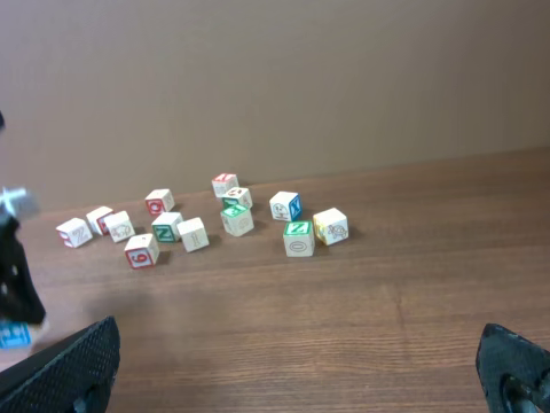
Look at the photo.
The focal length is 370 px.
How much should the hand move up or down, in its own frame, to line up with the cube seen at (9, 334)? Move the gripper 6.9 inches down.
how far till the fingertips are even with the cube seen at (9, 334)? I'd say 7.2 inches.
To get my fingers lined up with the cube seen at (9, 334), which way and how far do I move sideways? Looks like 10.5 inches to the left.
